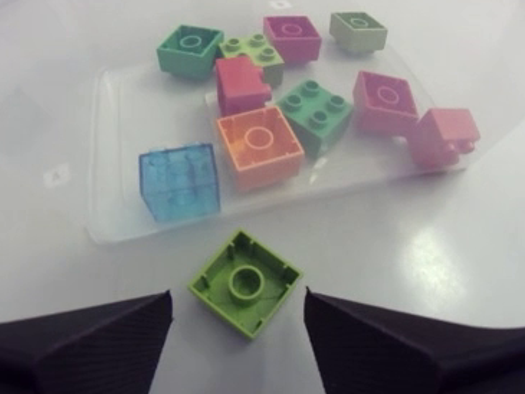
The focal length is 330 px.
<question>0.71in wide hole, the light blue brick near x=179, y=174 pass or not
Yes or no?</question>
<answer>no</answer>
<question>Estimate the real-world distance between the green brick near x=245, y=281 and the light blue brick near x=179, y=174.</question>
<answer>2.0in</answer>
